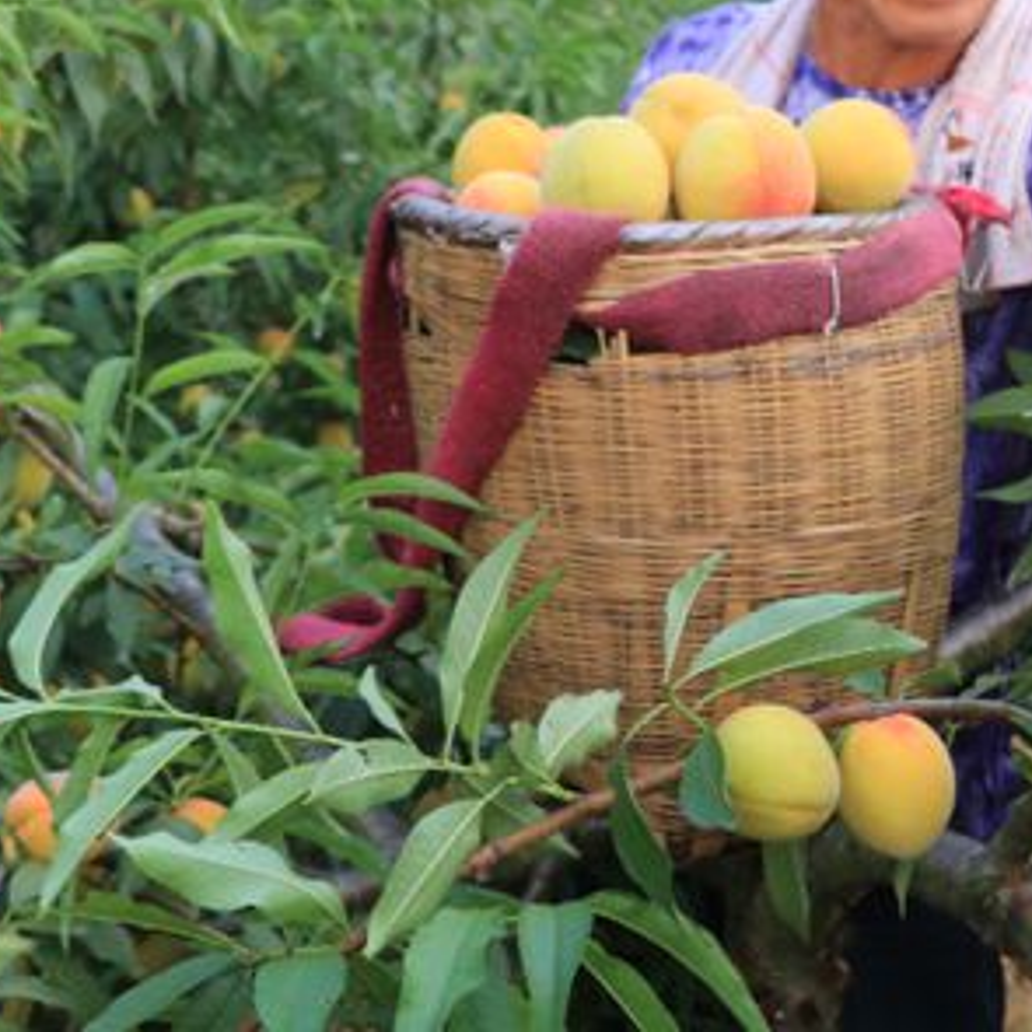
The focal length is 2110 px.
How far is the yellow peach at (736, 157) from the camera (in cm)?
124.8
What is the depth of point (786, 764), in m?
1.048
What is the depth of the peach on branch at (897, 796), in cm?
110.8
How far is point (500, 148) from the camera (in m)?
1.470
